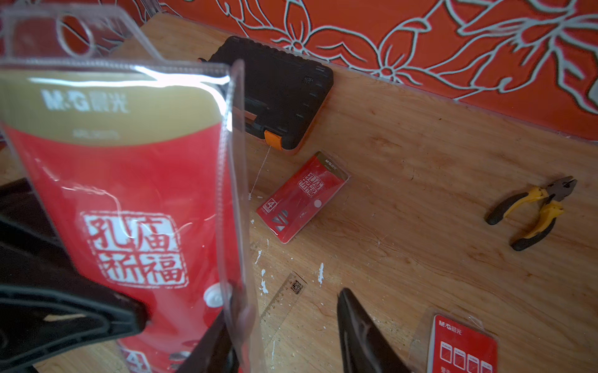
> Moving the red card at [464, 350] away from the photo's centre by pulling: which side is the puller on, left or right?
Right
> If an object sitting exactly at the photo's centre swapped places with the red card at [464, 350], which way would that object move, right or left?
Right
